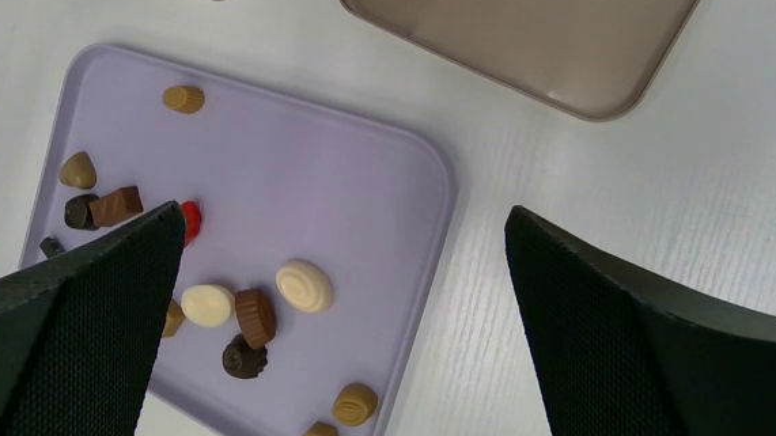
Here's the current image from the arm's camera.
Operator: Relative to the chocolate near 243,360, is a leftward gripper move in the camera view a move toward or away from it?
Robot: Toward
Operator: If only the left half of the picture were kept, would the chocolate near 243,360 be cropped out?
Robot: No
